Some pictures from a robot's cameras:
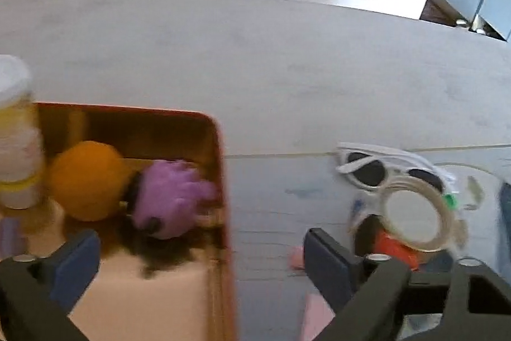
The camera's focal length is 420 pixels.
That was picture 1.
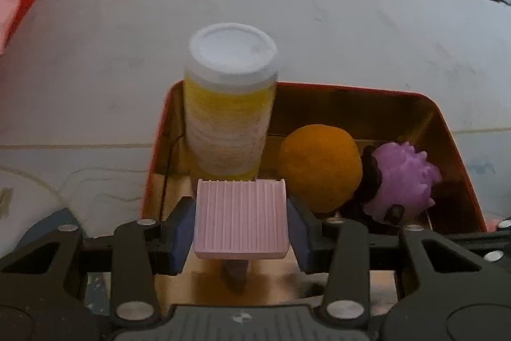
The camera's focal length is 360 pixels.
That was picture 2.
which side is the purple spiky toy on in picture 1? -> Left
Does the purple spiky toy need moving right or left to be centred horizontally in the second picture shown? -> Left
